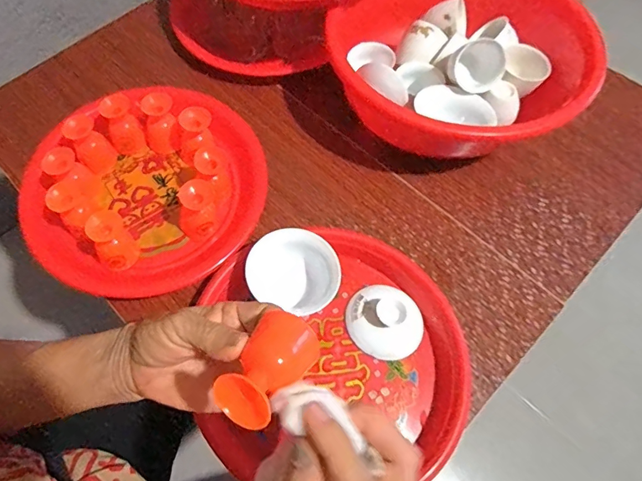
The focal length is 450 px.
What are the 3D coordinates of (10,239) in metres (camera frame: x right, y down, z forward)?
(-0.763, 0.000, 0.999)

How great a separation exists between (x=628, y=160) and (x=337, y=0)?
372 mm

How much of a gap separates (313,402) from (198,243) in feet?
0.877

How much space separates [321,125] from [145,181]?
220mm

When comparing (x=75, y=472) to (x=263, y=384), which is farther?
(x=75, y=472)

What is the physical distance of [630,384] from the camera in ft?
3.156

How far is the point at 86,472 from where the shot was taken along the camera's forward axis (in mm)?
419

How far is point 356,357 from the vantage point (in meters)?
0.426

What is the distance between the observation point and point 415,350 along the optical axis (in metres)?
0.438

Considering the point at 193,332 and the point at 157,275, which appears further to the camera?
the point at 157,275

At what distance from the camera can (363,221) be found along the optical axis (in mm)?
507

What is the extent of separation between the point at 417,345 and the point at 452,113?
252 millimetres

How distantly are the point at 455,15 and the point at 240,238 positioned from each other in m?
0.387

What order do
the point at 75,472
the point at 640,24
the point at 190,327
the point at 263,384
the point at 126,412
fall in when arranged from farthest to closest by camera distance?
the point at 640,24
the point at 126,412
the point at 75,472
the point at 190,327
the point at 263,384

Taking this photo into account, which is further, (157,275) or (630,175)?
(630,175)

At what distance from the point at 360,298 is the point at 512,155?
0.843ft

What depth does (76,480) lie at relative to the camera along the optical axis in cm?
40.8

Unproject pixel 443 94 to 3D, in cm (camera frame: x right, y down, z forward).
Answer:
(13.0, -15.9, 51.4)

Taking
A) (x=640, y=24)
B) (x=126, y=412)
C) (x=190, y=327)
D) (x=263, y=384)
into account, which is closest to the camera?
(x=263, y=384)

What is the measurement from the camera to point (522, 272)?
492 mm

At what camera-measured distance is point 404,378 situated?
16.73 inches

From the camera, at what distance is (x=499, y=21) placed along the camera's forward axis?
22.87 inches

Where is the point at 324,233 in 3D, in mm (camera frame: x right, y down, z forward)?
(1, -7, 457)
